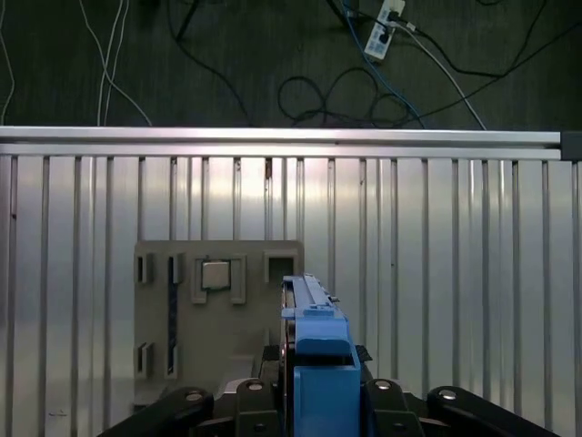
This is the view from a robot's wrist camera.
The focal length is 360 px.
The distance from the camera to the spot at column 514, row 330 comes out to 0.5 m.
The spot at column 436, row 358 lies at roughly 0.5 m from the camera.
The range from the camera to the spot at column 427, row 39 is 1.3 m.
